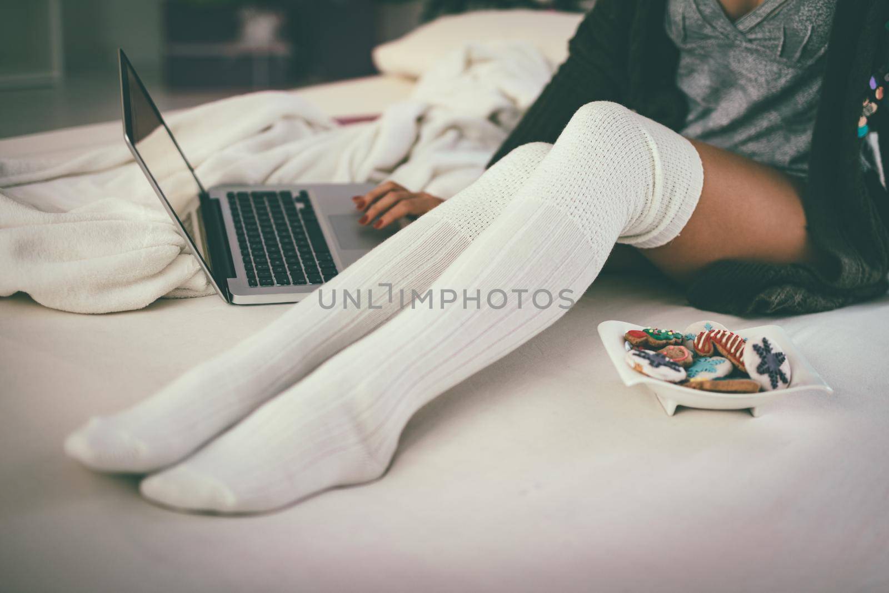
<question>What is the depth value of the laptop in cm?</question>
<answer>146 cm</answer>
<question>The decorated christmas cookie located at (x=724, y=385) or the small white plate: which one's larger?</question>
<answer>the small white plate</answer>
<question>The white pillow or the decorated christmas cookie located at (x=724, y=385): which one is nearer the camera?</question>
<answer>the decorated christmas cookie</answer>
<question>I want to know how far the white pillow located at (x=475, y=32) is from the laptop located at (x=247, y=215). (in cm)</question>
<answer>105 cm</answer>
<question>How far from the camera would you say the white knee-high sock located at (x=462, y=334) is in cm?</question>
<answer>106 cm</answer>
